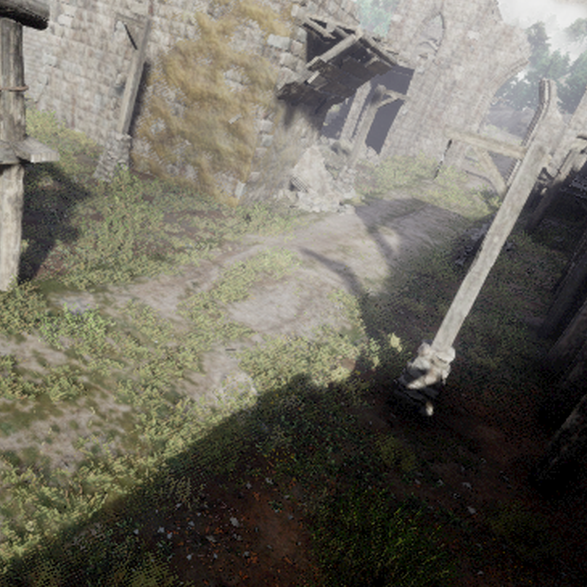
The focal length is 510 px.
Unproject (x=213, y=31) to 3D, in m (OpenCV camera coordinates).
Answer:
(-2.65, -8.48, 16.04)

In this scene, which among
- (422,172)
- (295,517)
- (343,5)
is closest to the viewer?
(295,517)

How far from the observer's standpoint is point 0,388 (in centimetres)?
623

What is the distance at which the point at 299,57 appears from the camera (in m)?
16.6

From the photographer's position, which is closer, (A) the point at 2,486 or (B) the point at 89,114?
(A) the point at 2,486

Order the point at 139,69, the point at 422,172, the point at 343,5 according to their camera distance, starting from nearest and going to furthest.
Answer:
the point at 139,69, the point at 343,5, the point at 422,172

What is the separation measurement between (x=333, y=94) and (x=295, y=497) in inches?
637

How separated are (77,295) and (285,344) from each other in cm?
402

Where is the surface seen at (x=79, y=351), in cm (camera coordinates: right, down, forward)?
(-335, 89, 766)

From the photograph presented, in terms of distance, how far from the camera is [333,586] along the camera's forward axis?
5823mm

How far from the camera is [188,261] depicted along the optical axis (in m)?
12.0

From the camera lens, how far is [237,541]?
5847mm

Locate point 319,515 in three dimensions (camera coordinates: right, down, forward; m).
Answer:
(0.26, 2.65, 6.39)

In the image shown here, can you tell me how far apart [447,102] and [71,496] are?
36.7 metres

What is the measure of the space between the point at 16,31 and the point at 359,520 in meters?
8.44

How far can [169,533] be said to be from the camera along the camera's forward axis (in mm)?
5582

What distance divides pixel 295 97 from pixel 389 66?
4783 mm

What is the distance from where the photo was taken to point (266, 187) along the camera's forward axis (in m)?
18.8

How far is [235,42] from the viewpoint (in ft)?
52.2

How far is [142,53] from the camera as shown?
15.4 meters

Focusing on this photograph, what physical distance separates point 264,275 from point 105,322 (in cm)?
497

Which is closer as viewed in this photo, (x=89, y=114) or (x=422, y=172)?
(x=89, y=114)

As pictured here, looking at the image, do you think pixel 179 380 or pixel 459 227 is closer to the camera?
pixel 179 380
